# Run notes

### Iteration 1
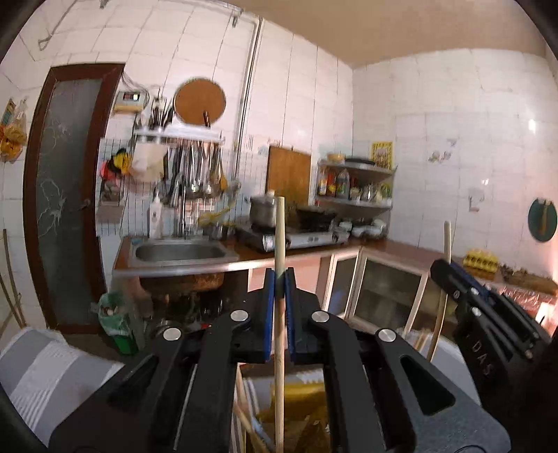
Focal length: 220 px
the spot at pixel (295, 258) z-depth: 113 centimetres

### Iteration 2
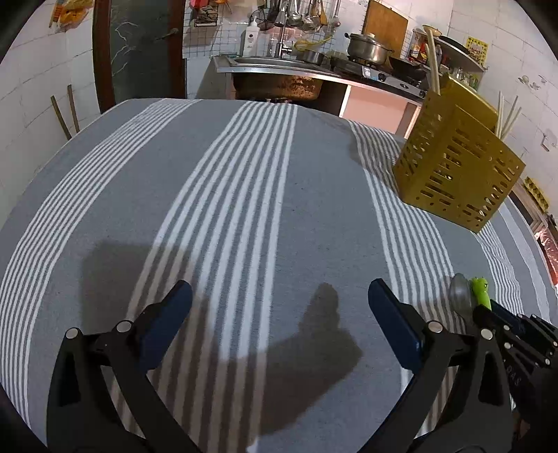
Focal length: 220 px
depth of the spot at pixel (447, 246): 18 centimetres
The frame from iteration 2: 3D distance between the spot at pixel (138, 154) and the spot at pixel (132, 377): 23 centimetres
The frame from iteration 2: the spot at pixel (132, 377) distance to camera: 4 centimetres
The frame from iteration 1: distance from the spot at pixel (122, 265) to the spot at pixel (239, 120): 122 centimetres
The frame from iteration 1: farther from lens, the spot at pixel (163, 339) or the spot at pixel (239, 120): the spot at pixel (239, 120)
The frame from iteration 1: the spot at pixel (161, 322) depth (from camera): 103 centimetres
